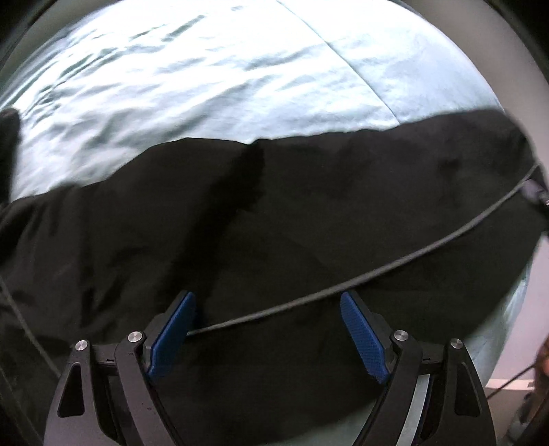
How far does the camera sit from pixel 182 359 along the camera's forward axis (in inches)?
4.53

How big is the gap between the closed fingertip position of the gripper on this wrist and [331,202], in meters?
0.070

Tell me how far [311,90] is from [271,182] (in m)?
0.096

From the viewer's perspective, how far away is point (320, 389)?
106 mm

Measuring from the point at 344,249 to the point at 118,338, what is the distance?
0.174 m

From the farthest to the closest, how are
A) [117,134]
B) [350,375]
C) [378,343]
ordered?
[117,134]
[350,375]
[378,343]

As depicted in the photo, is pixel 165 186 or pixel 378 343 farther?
pixel 165 186

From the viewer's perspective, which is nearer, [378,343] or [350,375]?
[378,343]

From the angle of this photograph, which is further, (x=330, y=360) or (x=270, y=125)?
(x=270, y=125)

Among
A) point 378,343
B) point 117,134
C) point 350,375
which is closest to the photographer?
point 378,343

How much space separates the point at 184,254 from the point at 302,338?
91mm

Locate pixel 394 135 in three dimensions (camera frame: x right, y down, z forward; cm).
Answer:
(10.2, -8.1, 14.1)

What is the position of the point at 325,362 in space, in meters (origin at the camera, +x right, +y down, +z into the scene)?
(0.034, 0.080, 0.112)

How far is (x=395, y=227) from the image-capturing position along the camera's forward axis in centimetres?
13.0

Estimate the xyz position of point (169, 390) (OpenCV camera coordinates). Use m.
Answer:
(-0.071, 0.109, 0.106)

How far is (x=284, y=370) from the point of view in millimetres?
112

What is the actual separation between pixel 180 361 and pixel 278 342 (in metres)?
0.068

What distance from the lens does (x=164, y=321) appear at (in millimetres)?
82

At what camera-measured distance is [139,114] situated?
0.146 meters

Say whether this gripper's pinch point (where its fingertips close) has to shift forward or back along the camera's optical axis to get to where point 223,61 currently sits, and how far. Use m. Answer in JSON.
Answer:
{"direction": "forward", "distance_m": 0.026}

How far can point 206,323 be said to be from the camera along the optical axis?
122 mm

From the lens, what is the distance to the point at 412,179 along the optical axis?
0.133 meters

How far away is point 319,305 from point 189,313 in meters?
0.077

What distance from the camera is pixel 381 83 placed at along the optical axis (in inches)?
5.77

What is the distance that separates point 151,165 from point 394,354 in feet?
0.592

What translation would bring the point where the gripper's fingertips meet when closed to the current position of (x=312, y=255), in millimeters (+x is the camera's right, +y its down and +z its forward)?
(26, -22, 1)

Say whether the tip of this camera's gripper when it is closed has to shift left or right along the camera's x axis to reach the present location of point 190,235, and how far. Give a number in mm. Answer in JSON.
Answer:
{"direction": "left", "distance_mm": 51}
